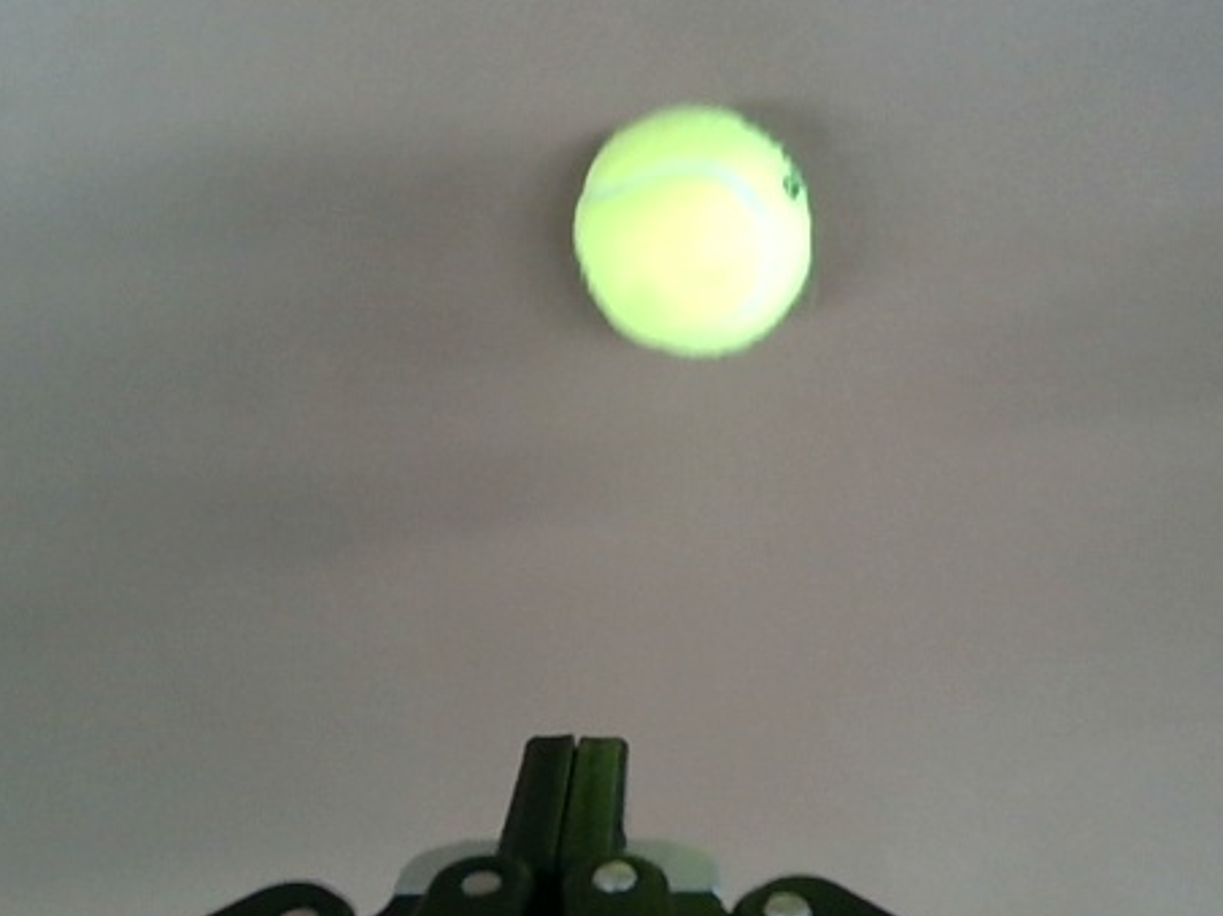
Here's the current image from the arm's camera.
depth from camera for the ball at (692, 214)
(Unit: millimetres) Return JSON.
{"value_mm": 283}

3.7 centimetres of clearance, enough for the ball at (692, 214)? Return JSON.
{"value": false}

